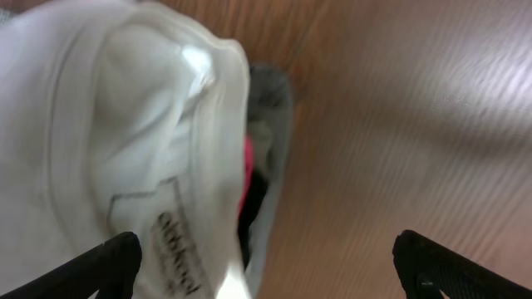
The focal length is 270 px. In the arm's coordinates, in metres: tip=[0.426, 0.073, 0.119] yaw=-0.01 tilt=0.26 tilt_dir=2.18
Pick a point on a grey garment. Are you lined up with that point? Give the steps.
Grey garment: pixel (278, 95)
Going straight down, the gripper lands at: (292, 153)
Error right in the image: about -0.009 m
Error up in the image: about 0.047 m
Image right, in the arm's axes = (cos(yaw), sin(yaw)) = (cos(-0.01), sin(-0.01)) = (1.000, -0.010)
Image up, in the arm's axes = (-sin(yaw), cos(yaw)) = (0.010, 1.000)
Move = error right * image right + error up * image up = -0.009 * (1.000, -0.010) + 0.047 * (0.010, 1.000) = (-0.009, 0.047) m
Target = tip + move = (0.426, 0.073) + (-0.009, 0.047) = (0.417, 0.120) m
Distance to move = sqrt((-0.009)^2 + 0.047^2) = 0.048 m
Lined up (within 0.02 m)? 0.048 >= 0.02, so no
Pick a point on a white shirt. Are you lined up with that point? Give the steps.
White shirt: pixel (125, 124)
Going straight down, the gripper lands at: (292, 153)
Error right in the image: about -0.077 m
Error up in the image: about 0.034 m
Image right, in the arm's axes = (cos(yaw), sin(yaw)) = (cos(-0.01), sin(-0.01)) = (1.000, -0.010)
Image up, in the arm's axes = (-sin(yaw), cos(yaw)) = (0.010, 1.000)
Move = error right * image right + error up * image up = -0.077 * (1.000, -0.010) + 0.034 * (0.010, 1.000) = (-0.077, 0.035) m
Target = tip + move = (0.426, 0.073) + (-0.077, 0.035) = (0.349, 0.108) m
Distance to move = sqrt((-0.077)^2 + 0.035^2) = 0.085 m
Lined up (within 0.02 m)? 0.085 >= 0.02, so no
